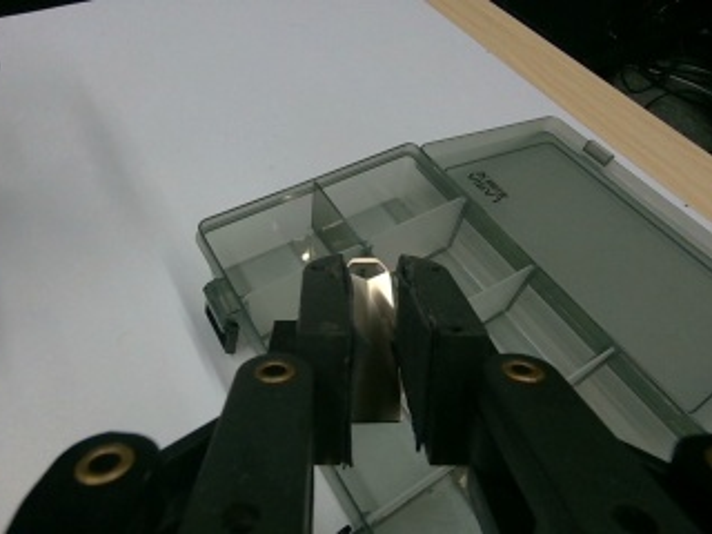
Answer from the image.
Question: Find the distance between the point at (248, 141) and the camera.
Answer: It's about 32.0 cm away.

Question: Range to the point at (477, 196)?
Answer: The point at (477, 196) sits about 29.3 cm away.

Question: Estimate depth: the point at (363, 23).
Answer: Roughly 42.0 cm from the viewpoint.

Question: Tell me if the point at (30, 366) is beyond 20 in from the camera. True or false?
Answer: False.

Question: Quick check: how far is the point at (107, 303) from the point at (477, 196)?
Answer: About 21.4 cm apart.

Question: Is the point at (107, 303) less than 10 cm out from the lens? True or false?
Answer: False.

